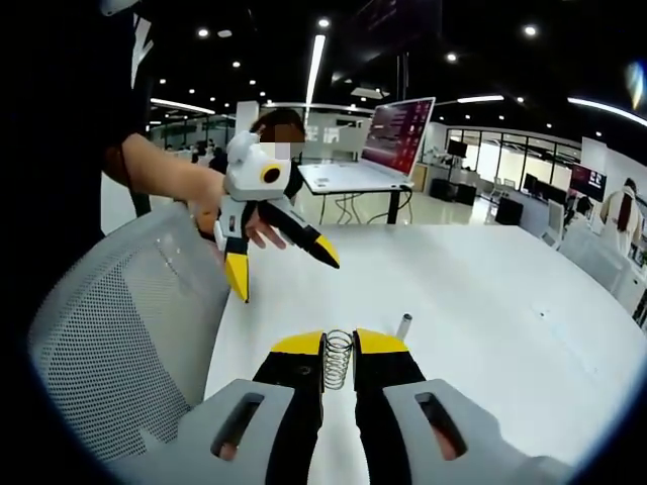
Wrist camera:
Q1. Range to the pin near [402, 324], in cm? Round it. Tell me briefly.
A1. Approximately 23 cm.

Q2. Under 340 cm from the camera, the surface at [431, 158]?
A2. No.

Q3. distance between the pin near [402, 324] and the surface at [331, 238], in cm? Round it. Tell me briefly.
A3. Approximately 34 cm.

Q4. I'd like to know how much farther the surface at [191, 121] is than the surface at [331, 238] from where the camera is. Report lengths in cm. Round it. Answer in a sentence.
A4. The surface at [191, 121] is 375 cm farther back.

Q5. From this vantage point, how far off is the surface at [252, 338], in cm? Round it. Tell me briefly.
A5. Approximately 25 cm.

